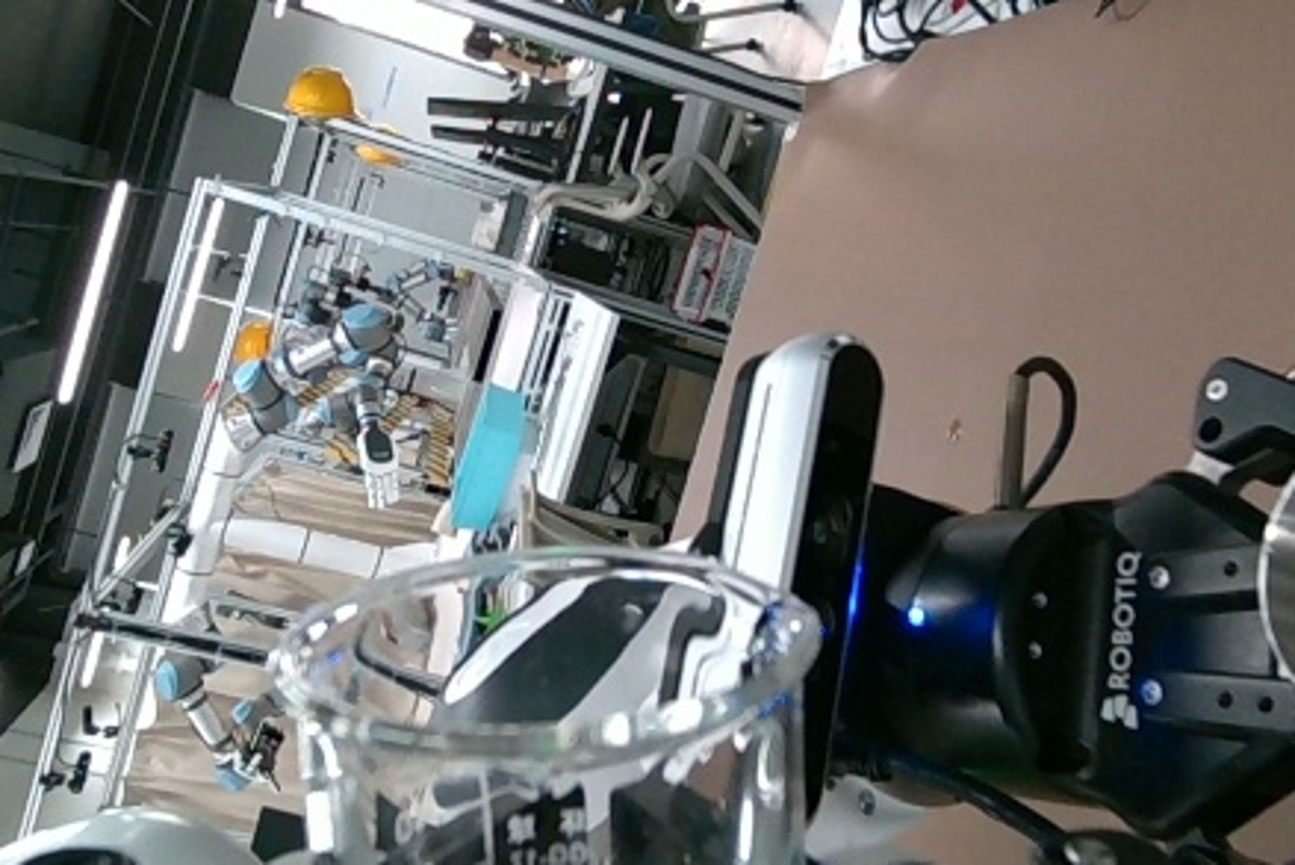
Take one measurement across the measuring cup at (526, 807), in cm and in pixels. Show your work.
Actual size ≈ 4.5 cm
Edge pixels: (308, 807), (803, 807)
Size in pixels = 803 - 308 = 495 px
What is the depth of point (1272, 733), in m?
0.22
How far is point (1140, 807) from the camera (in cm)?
24.6
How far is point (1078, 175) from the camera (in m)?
0.74
